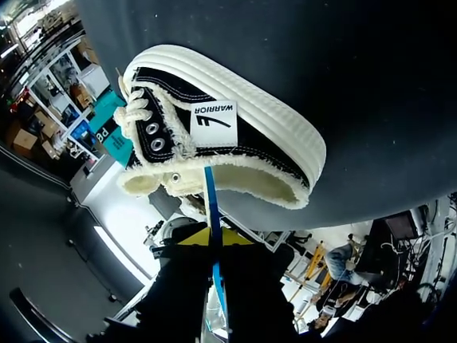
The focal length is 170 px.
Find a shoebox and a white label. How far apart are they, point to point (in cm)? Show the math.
Shoebox: pixel (103, 125), depth ≈ 44.4 cm
White label: pixel (214, 117), depth ≈ 11.1 cm
Difference in the image plane ≈ 36.2 cm
Depth difference = 44.4 − 11.1 = 33.3 cm
Distance = √(difference in the image plane² + depth difference²) = √(36.2² + 33.3²) = 49.2 cm
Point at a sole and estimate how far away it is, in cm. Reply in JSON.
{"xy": [287, 129], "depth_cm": 10.1}
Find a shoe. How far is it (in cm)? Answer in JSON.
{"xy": [269, 159], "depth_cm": 10.5}
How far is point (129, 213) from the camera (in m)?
3.006
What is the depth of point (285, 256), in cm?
219.3
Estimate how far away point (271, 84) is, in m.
0.112
